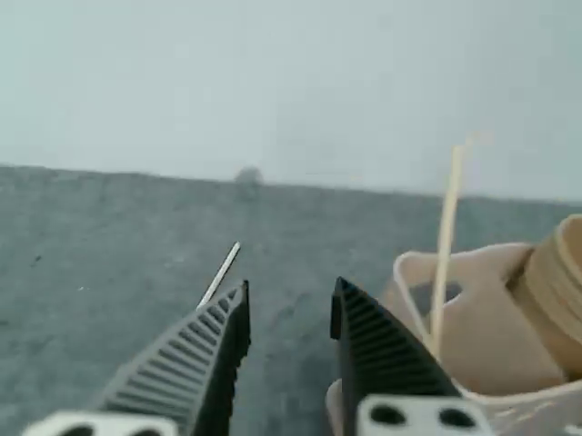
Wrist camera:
Say the depth of point (191, 127). (Unit: centimetres) Answer: approx. 45.5 cm
Point (466, 109) — depth? (Unit: centimetres) Answer: approx. 45.0 cm
Tell me the distance between the camera and point (242, 391). (Unit: centimetres) Answer: approx. 29.3 cm
Point (536, 307) is how far from the camera? (Unit: centimetres) Answer: approx. 20.3 cm
How far away from the viewer does point (460, 277) sit? (Unit: centimetres) Answer: approx. 22.3 cm
Depth reading at point (175, 210)? (Unit: centimetres) Answer: approx. 40.7 cm
Given 60 cm, is point (365, 279) nearer the camera than that? True or false? Answer: true
